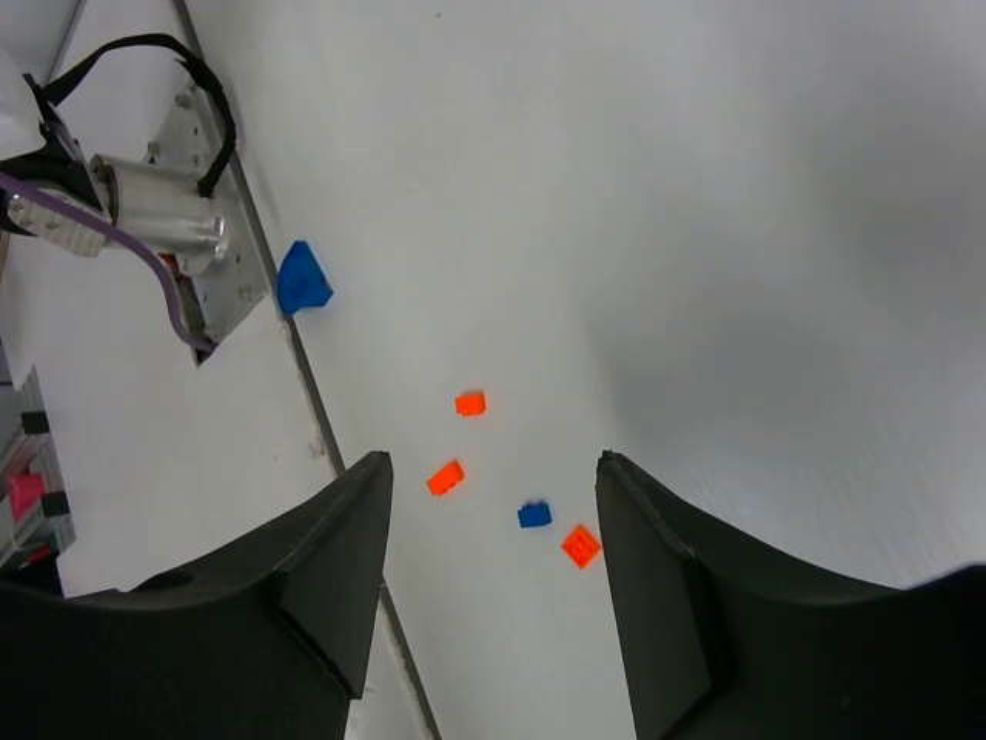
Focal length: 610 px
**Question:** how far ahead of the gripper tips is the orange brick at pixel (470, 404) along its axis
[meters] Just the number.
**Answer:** 0.131

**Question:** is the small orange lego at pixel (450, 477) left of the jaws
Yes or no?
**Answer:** yes

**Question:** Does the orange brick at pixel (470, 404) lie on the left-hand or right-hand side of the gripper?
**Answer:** left

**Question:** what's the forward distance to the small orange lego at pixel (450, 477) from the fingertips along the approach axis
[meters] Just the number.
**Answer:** 0.108

